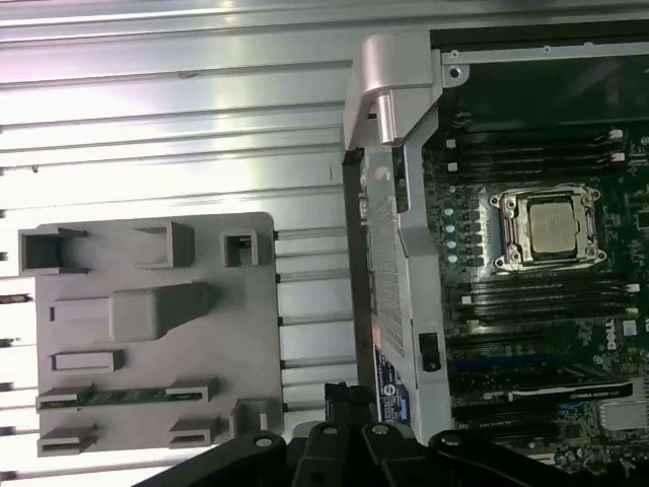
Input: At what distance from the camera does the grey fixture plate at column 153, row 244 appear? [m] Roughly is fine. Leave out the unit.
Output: 0.36
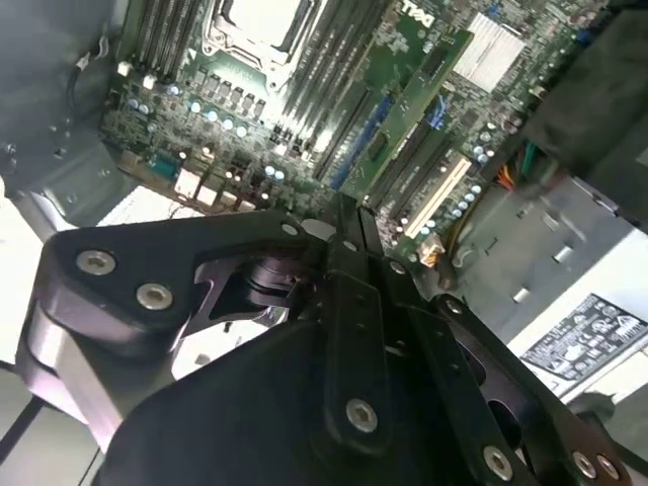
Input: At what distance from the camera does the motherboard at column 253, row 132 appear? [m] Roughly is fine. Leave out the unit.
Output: 0.34
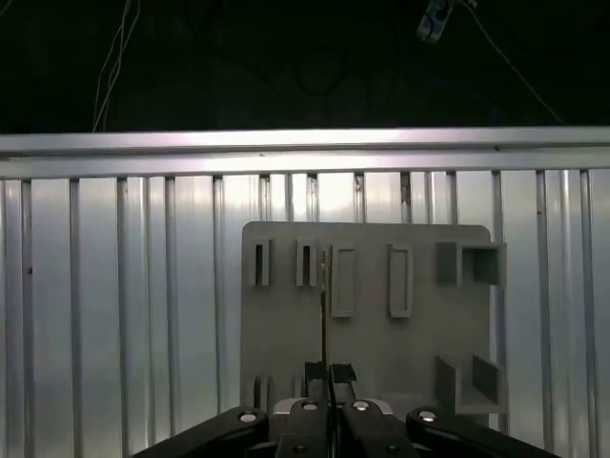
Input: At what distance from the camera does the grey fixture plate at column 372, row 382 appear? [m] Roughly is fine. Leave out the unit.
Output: 0.31
